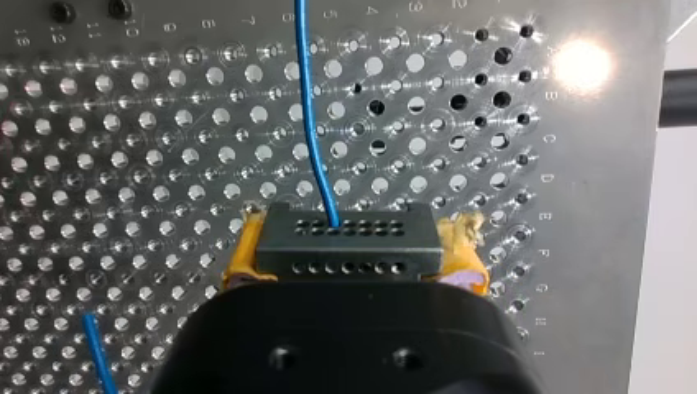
Input: Estimate how far from the lens the connector at column 344, row 237 is.
Output: 11.5cm
Input: Please tell me the depth of the surface at column 184, row 20 as seen from the camera.
Output: 24.4cm
Input: At what distance from the camera does the surface at column 477, row 145 appear?
Output: 24.7cm
